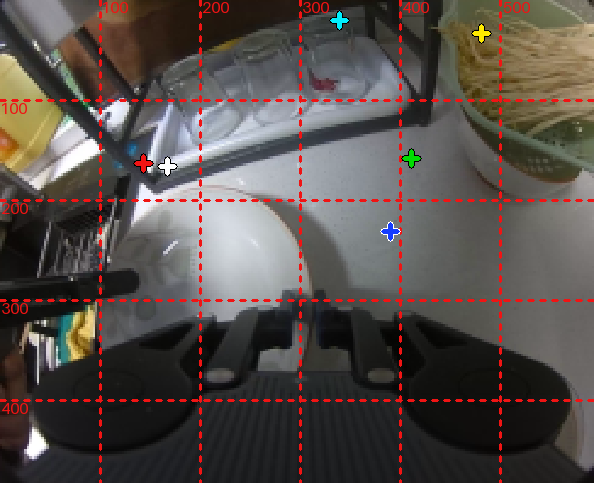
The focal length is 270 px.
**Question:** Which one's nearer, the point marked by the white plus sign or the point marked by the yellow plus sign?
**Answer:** the point marked by the yellow plus sign

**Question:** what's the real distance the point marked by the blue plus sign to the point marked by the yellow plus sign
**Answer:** 6.3 inches

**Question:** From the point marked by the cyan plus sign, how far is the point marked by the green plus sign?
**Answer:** 5.8 inches

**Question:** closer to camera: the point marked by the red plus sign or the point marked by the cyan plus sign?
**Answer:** the point marked by the cyan plus sign

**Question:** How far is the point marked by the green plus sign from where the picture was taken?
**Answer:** 8.6 inches

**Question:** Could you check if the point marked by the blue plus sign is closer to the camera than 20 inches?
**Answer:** yep

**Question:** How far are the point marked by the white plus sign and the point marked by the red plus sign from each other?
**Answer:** 3.0 inches

